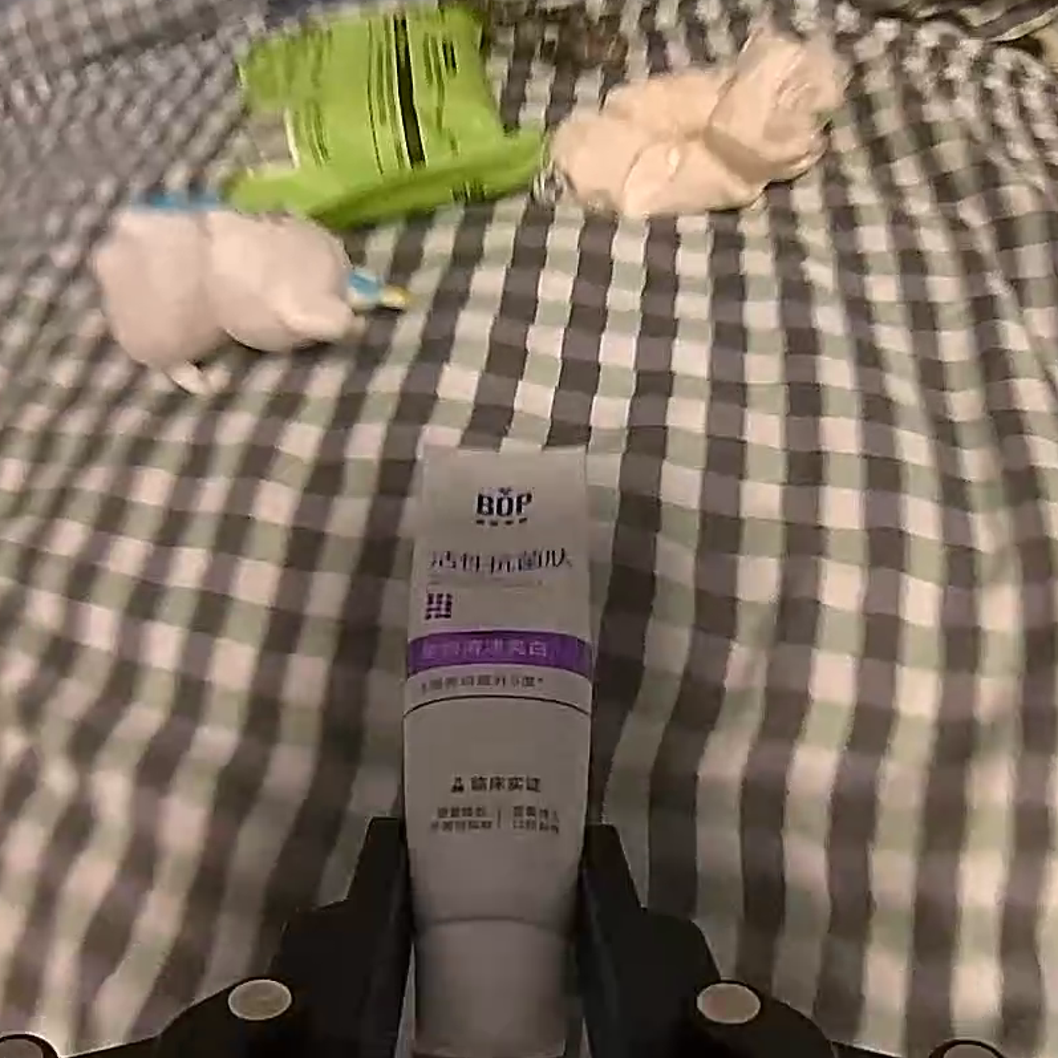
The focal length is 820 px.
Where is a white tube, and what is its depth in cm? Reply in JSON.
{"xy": [503, 621], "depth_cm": 13.2}
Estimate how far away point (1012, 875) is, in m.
0.129
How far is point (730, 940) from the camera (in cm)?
14.0
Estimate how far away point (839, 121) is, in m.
0.227
